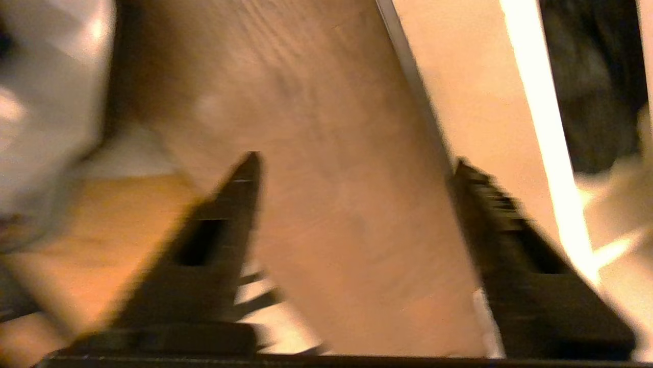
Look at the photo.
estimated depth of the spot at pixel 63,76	32 cm
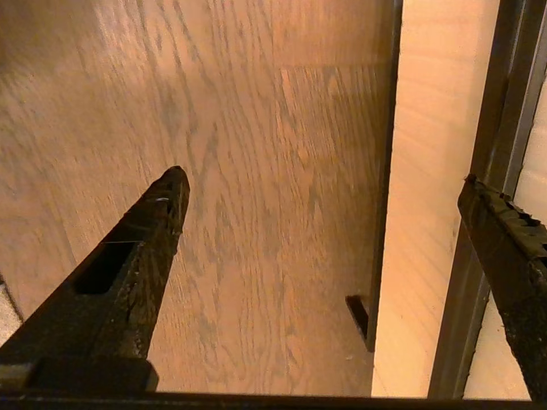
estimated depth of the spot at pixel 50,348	6 cm
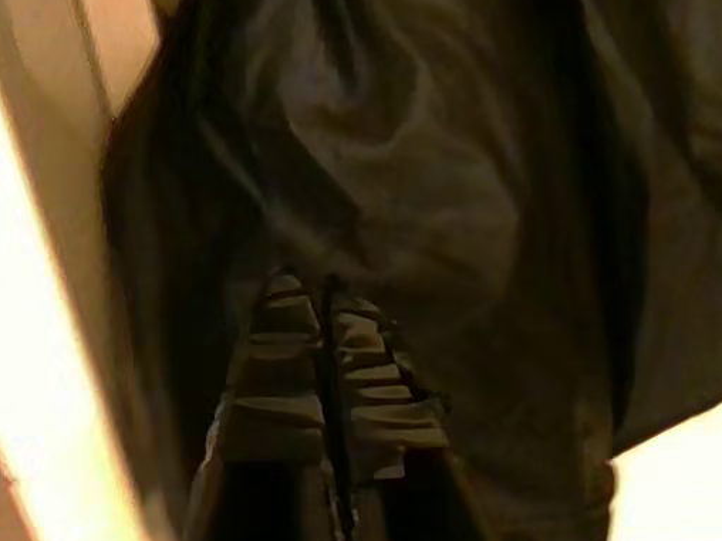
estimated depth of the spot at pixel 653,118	20 cm
